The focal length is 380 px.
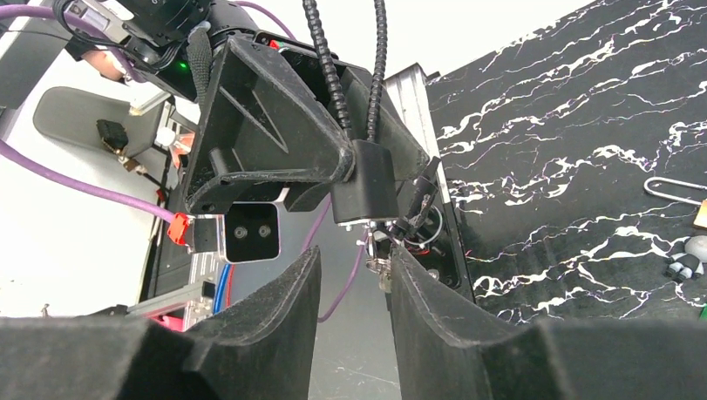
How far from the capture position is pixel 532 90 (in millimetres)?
556

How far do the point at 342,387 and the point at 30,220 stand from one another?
199.5cm

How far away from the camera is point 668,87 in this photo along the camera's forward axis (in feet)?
1.491

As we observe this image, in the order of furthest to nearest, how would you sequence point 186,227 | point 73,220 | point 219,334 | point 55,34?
point 73,220
point 55,34
point 186,227
point 219,334

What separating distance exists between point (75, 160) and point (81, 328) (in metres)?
2.554

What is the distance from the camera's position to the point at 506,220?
49.7cm

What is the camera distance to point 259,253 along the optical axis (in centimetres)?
26.3

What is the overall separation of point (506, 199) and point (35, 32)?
79.4 cm

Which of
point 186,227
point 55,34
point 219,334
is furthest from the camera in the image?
point 55,34

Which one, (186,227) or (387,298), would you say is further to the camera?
(387,298)

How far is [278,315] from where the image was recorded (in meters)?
0.080

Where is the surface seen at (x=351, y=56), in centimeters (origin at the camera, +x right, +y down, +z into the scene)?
(-0.3, -25.6, 67.4)

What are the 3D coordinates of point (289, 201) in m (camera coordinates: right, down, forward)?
(-0.040, 0.001, 0.242)

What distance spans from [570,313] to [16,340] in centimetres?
48.4

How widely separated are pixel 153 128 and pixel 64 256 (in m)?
0.800

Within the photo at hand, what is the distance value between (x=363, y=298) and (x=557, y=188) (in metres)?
0.310

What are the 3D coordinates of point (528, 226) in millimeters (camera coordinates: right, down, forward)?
(225, 34, 479)

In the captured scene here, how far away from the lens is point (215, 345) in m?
0.044

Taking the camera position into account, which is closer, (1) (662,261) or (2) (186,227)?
(2) (186,227)

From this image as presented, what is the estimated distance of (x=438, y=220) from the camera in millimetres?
530

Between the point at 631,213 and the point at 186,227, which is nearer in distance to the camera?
the point at 186,227

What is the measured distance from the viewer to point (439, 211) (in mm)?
543

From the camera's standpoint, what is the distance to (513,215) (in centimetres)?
49.5
